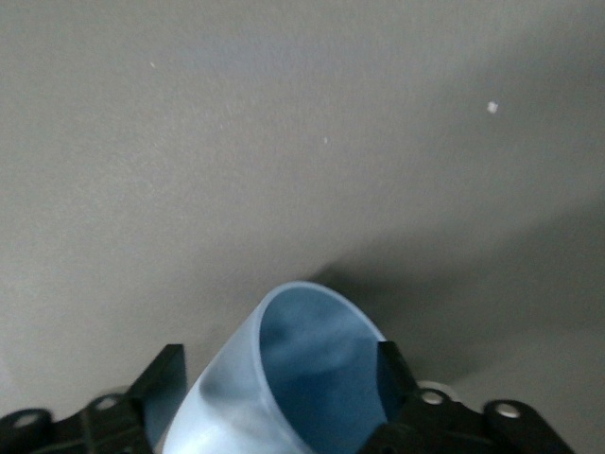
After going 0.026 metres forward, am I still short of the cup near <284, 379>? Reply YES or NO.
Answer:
NO
